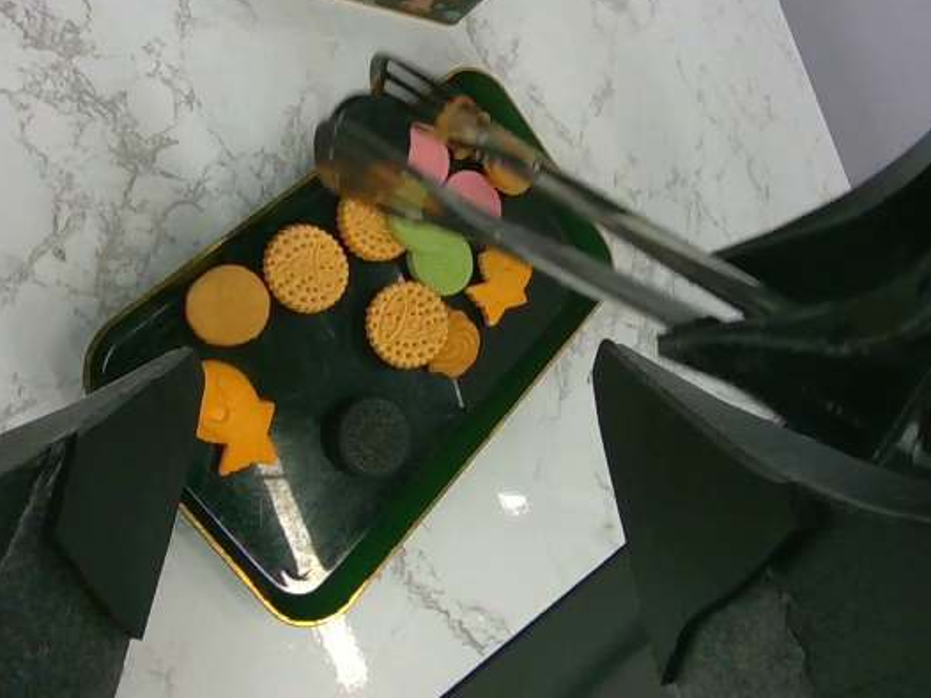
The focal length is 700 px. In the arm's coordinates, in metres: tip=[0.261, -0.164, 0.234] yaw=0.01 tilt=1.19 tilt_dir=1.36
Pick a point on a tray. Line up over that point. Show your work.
Tray: at (269, 581)
Going straight down, the gripper lands at: (183, 415)
Gap right in the picture ~ 0.047 m
Gap up in the picture ~ -0.080 m
Picture right, in the arm's axes = (cos(yaw), sin(yaw)) = (cos(0.01), sin(0.01)) = (1.000, 0.010)
Picture up, in the arm's axes = (-sin(yaw), cos(yaw)) = (-0.010, 1.000)
Move = gap right * picture right + gap up * picture up = 0.047 * (1.000, 0.010) + (-0.080) * (-0.010, 1.000) = (0.048, -0.080) m
Goal = tip + move = (0.261, -0.164) + (0.048, -0.080) = (0.309, -0.244) m
Length of the move = sqrt(0.048**2 + (-0.080)**2) = 0.093 m
Lined up before the move (within 0.02 m)? 0.093 >= 0.02, so no
